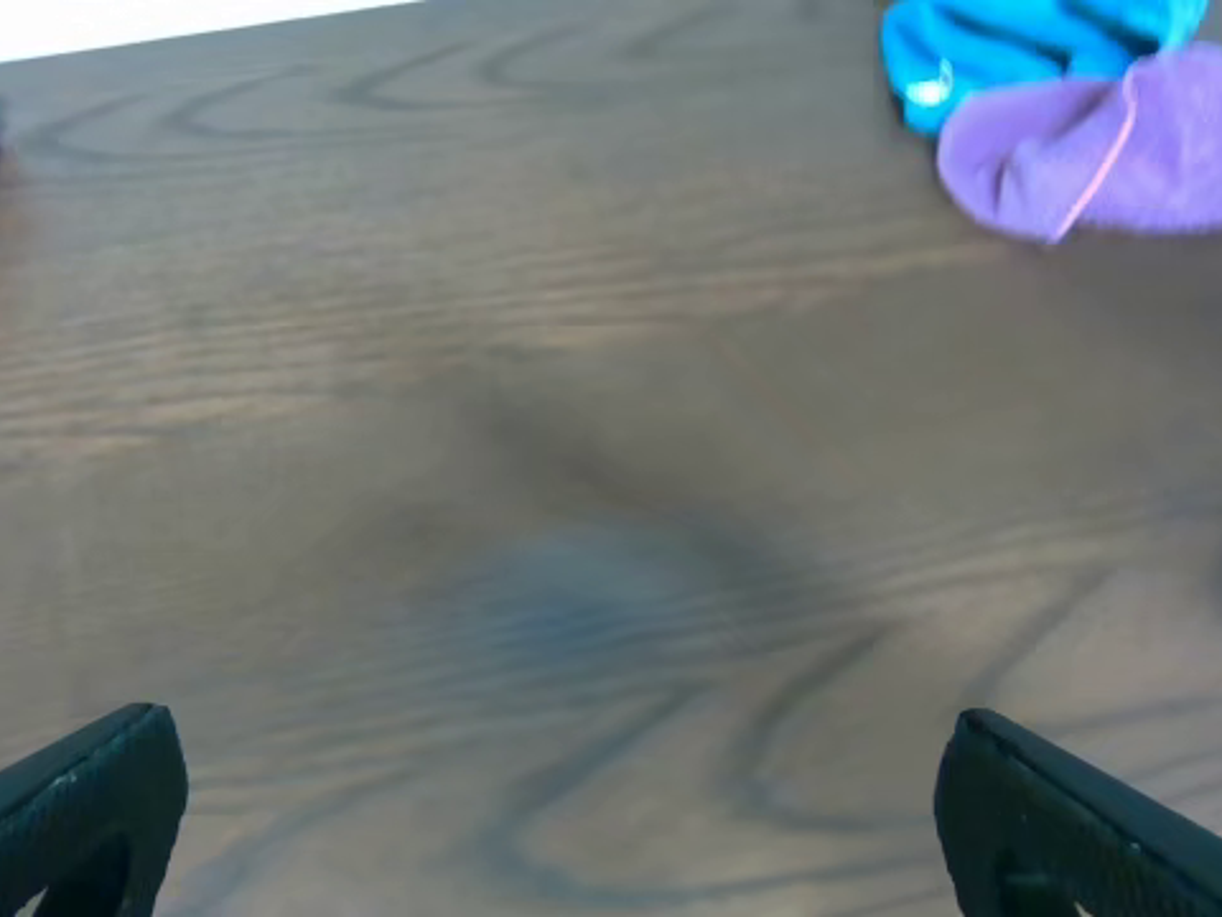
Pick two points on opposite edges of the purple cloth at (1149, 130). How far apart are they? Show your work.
Real size ≈ 9.3 cm
Edge pixels: (1143, 62), (1160, 232)
Apparent size = √((1160 - 1143)² + (232 - 62)²) = 171 px
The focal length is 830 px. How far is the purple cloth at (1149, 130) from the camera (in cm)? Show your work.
Distance from the camera = focal length · real size / apparent size = 830 · 9.3 / 171 = 45.1 cm
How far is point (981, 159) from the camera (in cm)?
46.5
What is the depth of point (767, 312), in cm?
44.0
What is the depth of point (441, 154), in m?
0.51
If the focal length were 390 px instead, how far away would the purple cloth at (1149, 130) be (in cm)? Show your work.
Distance from the camera = focal length · real size / apparent size = 390 · 9.3 / 171 = 21.2 cm
